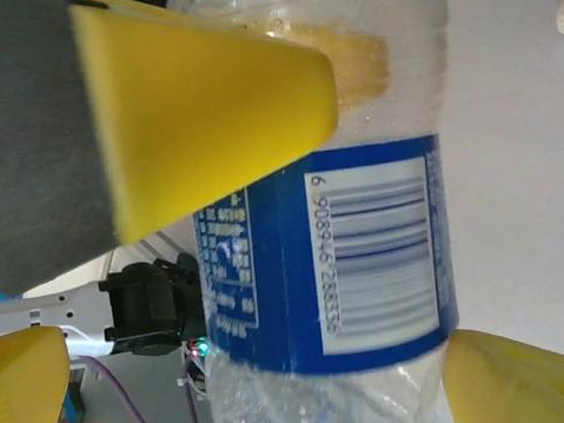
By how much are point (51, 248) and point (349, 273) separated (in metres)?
0.05

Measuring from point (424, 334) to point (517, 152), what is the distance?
0.959 ft

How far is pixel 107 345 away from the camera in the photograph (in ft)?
1.40

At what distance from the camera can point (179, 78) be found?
0.201ft

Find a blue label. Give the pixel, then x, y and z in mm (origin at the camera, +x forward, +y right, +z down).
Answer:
(370, 244), at (83, 15, 6)

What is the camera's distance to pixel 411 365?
0.296 feet

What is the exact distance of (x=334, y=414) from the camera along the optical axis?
90 mm

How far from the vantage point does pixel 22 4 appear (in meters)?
0.06

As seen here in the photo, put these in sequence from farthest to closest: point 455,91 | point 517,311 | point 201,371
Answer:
1. point 201,371
2. point 455,91
3. point 517,311

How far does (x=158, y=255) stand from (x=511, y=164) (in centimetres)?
48.6

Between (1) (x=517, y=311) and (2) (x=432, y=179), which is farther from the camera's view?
(1) (x=517, y=311)

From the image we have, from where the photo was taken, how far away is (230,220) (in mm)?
87

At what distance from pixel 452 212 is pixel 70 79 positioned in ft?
1.14

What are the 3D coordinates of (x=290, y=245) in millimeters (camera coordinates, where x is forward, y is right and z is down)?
(82, 1, 6)

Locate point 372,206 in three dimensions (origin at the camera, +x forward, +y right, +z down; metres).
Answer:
(0.082, 0.016, -0.001)

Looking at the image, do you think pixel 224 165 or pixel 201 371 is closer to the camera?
pixel 224 165

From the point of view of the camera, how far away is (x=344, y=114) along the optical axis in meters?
0.08

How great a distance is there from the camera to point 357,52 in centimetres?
7.4
